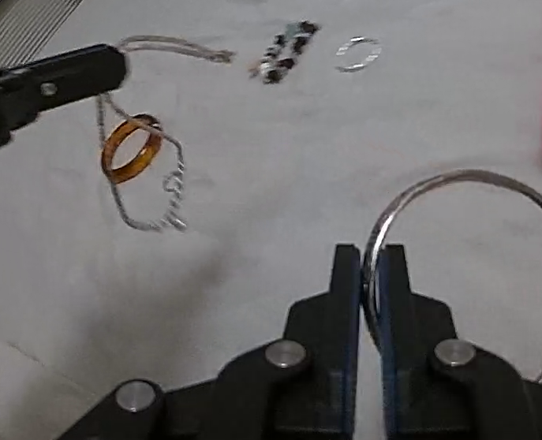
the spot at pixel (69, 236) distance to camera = 18 in.
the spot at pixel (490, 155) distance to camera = 11 in.
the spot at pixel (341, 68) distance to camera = 15 in.
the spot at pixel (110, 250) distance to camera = 16 in.
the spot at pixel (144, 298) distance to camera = 14 in.
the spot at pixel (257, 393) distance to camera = 3 in.
